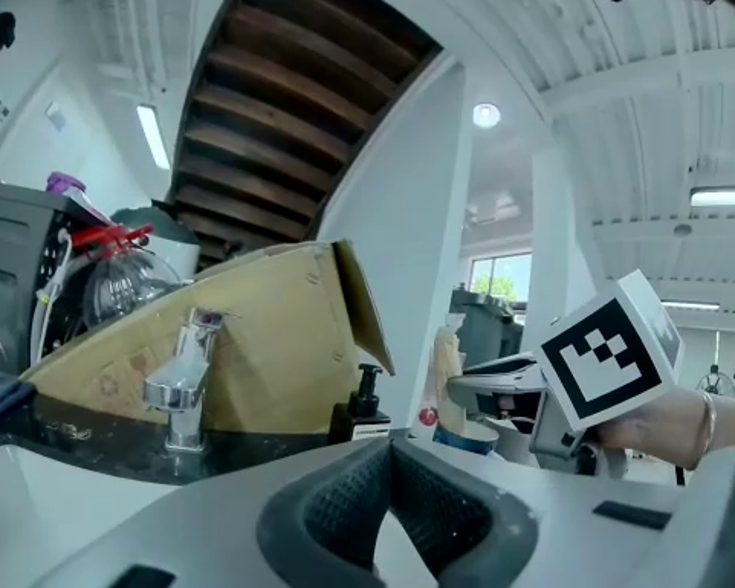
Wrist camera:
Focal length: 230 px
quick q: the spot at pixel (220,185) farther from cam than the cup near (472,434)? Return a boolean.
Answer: true
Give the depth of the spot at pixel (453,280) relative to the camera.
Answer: 82.8 cm
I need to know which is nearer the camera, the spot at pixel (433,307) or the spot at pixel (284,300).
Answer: the spot at pixel (284,300)
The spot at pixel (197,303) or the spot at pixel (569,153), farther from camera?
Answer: the spot at pixel (569,153)
